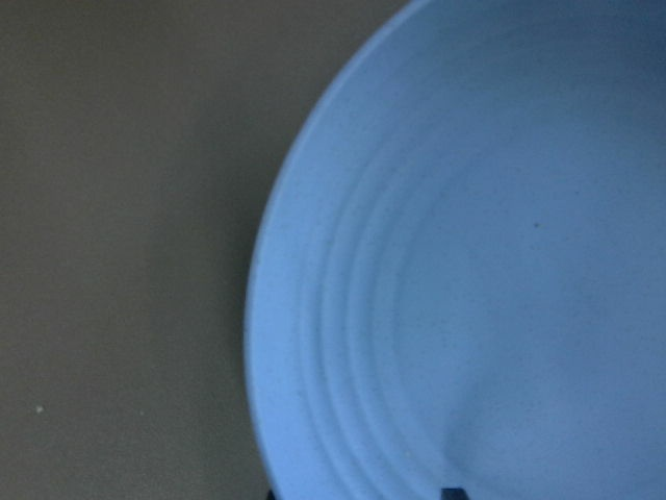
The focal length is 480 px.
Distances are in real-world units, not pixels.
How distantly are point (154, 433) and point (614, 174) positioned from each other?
0.170 meters

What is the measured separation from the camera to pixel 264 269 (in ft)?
0.430

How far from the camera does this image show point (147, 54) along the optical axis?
0.466 feet

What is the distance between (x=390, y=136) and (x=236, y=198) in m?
0.050

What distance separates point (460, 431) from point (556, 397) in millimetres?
35

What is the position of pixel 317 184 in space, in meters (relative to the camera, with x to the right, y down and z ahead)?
(-0.004, -0.019, 0.135)

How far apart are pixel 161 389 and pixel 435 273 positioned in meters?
0.094

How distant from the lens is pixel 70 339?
148mm

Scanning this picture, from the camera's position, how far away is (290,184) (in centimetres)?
12.9

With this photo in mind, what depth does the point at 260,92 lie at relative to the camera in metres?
0.147

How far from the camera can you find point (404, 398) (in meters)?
0.158

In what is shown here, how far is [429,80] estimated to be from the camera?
0.138 m

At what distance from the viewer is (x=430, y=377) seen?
0.519 feet

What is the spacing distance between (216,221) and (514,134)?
0.096 m

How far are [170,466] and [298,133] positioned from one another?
0.113m

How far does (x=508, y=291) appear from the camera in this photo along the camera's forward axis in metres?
0.158

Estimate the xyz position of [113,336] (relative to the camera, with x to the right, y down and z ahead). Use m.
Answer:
(-0.068, 0.026, 0.149)

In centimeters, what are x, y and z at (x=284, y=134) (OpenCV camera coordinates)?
(-1.5, -3.6, 14.9)
